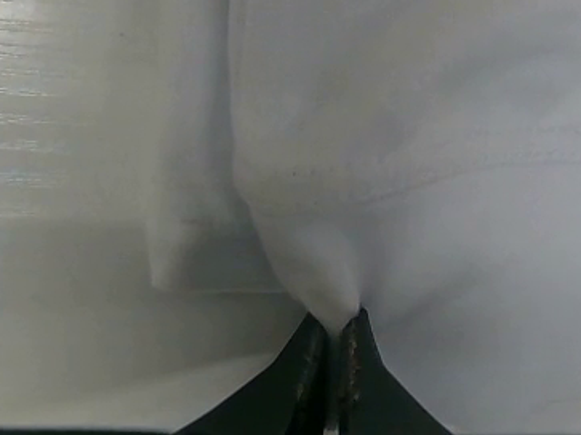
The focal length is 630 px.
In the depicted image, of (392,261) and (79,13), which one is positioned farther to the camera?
(392,261)

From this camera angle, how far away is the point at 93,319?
5.41 inches

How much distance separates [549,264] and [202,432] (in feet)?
0.355

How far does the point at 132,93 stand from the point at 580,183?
106mm

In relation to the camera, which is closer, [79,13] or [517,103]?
[79,13]

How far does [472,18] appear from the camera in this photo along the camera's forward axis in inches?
5.26

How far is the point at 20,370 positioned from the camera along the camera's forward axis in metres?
0.137

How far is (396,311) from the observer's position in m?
0.150

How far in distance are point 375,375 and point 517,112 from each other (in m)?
0.077

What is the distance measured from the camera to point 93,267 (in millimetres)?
134

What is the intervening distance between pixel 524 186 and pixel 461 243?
2.1 centimetres

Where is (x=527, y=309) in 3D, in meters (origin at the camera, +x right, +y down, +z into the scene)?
(0.061, 0.024, 0.157)

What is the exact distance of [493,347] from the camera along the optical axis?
15.9 cm

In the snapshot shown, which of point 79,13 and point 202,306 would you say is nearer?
point 79,13

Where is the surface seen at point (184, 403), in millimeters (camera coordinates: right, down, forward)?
(-24, 44, 148)

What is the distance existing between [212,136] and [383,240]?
1.76 inches

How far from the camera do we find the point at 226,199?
135 mm

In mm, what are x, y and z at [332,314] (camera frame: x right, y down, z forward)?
(10, 22, 144)

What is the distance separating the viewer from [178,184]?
0.132 meters

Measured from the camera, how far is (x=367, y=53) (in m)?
0.133
